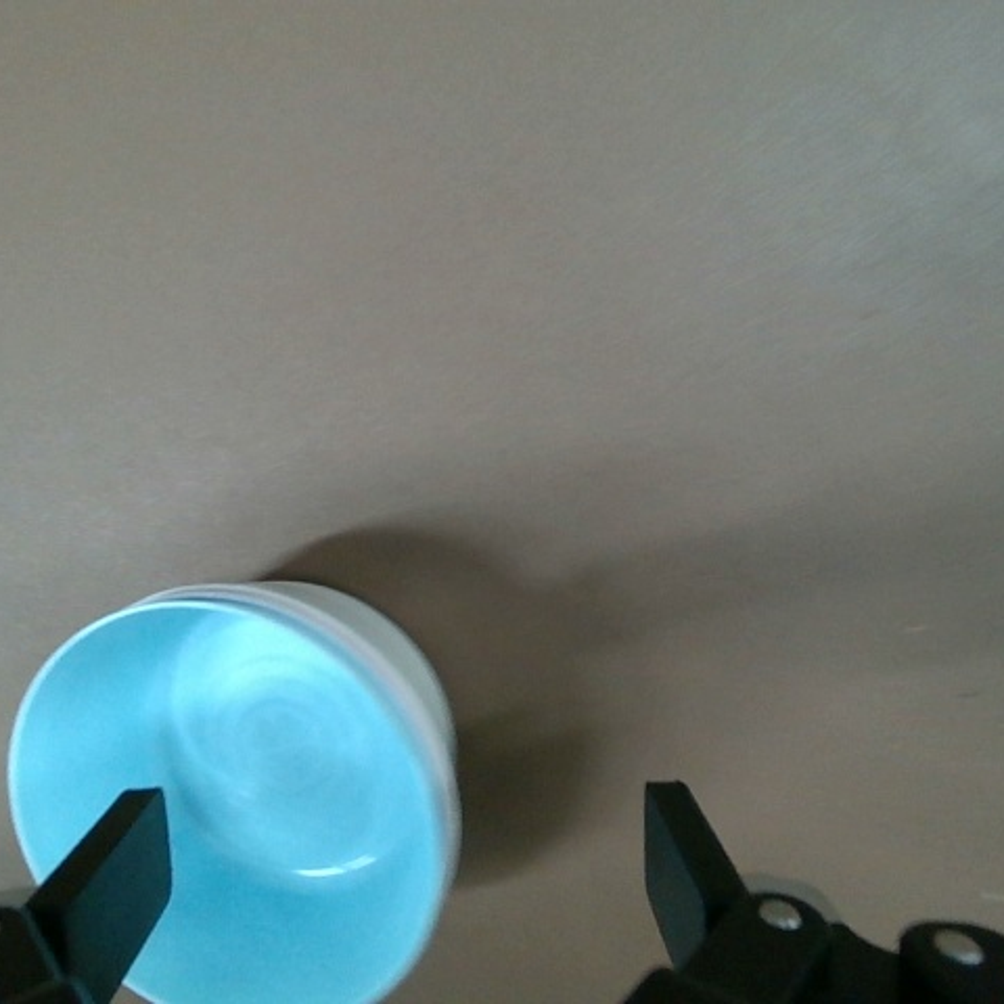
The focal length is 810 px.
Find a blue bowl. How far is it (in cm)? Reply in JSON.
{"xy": [285, 720], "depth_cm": 24.2}
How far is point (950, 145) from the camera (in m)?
0.20
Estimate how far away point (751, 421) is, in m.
0.21
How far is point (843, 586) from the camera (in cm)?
21.6
